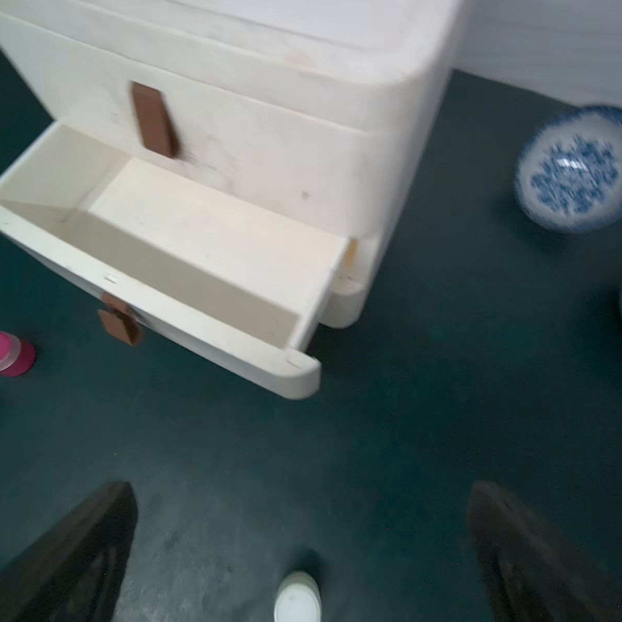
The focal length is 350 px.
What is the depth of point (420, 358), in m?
0.352
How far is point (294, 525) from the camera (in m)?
0.296
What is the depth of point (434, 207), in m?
0.426
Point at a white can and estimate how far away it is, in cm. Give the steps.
Pixel: (297, 597)
Edges: (277, 596), (320, 596)
Span in pixels = 320 - 277 = 43 px
Physical span ≈ 3.1 cm
Distance from the camera = focal length × physical span / span in pixels = 350 × 3.1 / 43 = 25.2 cm
